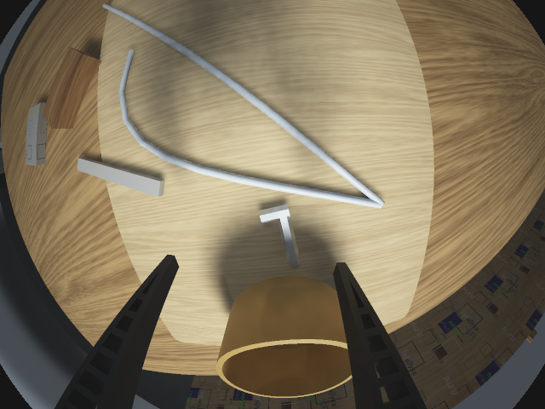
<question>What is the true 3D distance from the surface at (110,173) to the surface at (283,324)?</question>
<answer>About 17.3cm</answer>
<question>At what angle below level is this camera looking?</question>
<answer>About 74 deg</answer>
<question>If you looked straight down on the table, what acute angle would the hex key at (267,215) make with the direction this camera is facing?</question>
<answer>About 18 deg</answer>
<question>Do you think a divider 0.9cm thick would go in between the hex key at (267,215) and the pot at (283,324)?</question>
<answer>Yes</answer>
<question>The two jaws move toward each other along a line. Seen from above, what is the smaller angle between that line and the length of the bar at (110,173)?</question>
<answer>About 14 deg</answer>
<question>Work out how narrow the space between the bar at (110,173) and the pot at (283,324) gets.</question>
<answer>About 10.2cm</answer>
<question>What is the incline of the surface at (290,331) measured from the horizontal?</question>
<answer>About 90 deg</answer>
